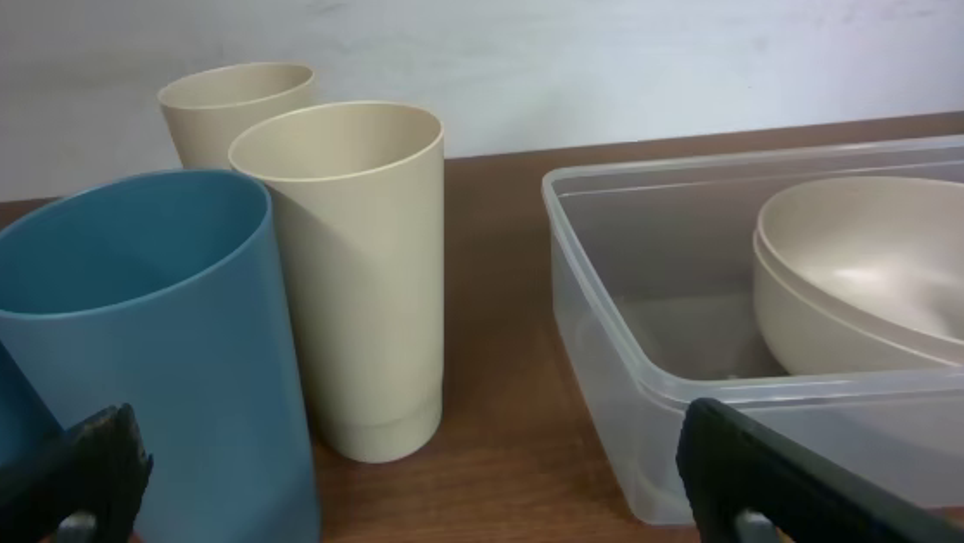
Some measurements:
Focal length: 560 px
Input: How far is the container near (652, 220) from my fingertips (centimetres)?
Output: 30.9 centimetres
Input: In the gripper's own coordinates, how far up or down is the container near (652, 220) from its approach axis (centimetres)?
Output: down by 7.9 centimetres
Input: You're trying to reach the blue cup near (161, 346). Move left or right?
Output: left
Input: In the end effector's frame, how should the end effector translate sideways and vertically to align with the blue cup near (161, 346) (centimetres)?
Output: left by 7.6 centimetres, down by 3.1 centimetres
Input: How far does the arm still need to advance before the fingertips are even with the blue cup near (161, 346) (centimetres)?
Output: 6.3 centimetres
